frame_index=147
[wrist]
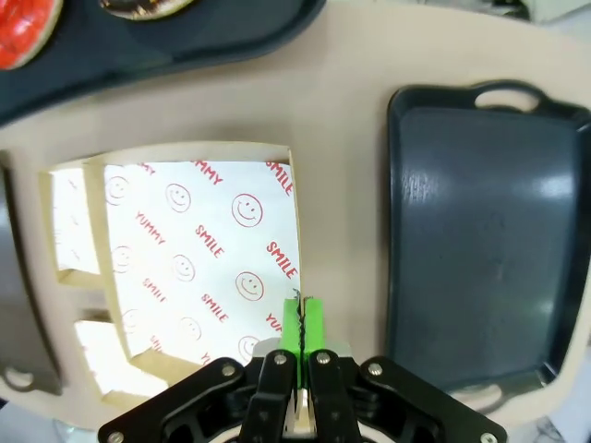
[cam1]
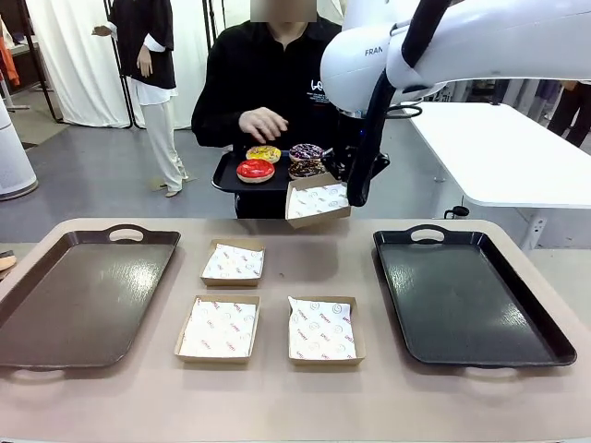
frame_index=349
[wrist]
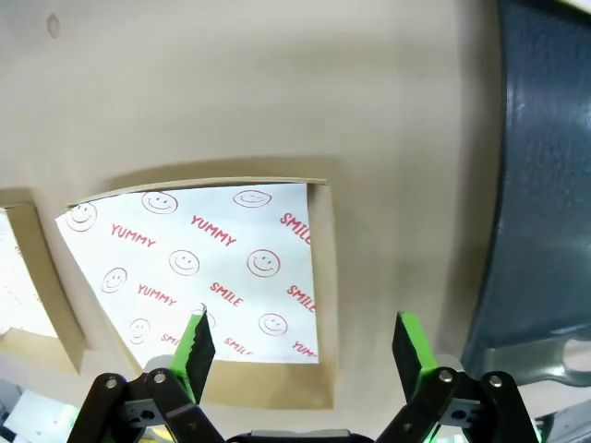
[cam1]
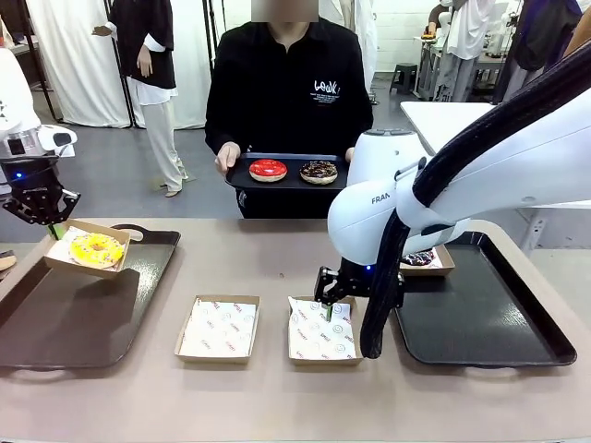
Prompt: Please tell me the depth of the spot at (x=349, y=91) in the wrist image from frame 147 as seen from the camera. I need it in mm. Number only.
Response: 308

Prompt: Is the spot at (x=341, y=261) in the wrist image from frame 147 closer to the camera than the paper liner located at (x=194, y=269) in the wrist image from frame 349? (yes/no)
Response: no

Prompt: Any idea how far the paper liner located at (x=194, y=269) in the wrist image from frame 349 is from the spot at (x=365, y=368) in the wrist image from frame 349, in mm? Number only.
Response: 129

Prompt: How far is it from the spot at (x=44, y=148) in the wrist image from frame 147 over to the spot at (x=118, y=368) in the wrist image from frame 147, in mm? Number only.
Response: 307

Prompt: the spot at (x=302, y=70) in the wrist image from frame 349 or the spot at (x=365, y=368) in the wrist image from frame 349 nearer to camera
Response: spot at (x=302, y=70) in the wrist image from frame 349

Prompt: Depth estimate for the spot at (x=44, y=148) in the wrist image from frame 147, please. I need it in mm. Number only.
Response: 332

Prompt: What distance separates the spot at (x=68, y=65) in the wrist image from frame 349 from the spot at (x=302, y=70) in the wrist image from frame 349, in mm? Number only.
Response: 131

